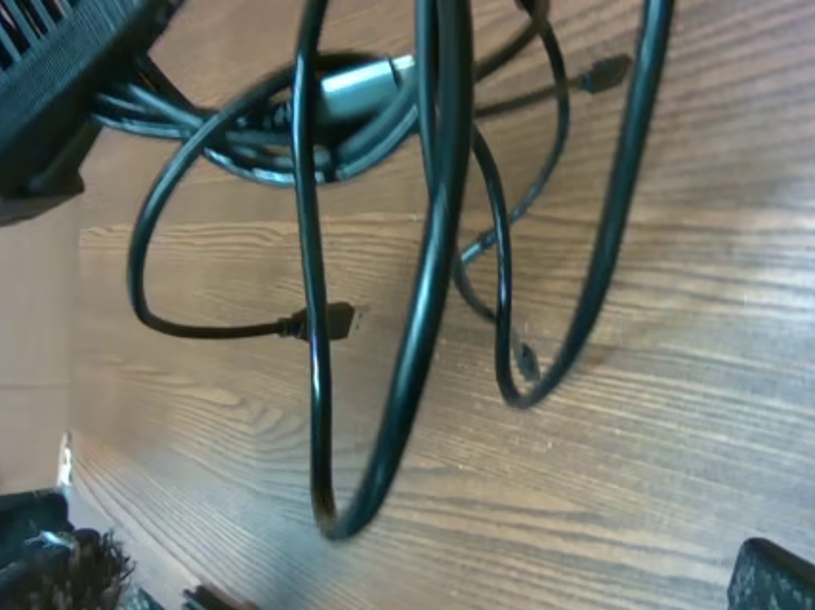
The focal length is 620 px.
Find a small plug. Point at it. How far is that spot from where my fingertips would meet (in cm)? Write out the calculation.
Where the fingertips would meet: pixel (432, 566), depth: about 9.5 cm
Small plug: pixel (606, 75), depth: about 32.7 cm
Forward = object depth - fingertip depth = 32.7 - 9.5 = 23.2 cm
Right of the fingertips: about 9.2 cm
Down from the fingertips: about -17.5 cm
Straight-line distance = sqrt(forward^2 + right^2 + down^2) = sqrt(23.2^2 + 9.2^2 + (-17.5)^2) = 30.5 cm
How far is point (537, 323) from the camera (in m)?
0.36
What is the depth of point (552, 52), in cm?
34.9
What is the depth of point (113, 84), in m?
0.14
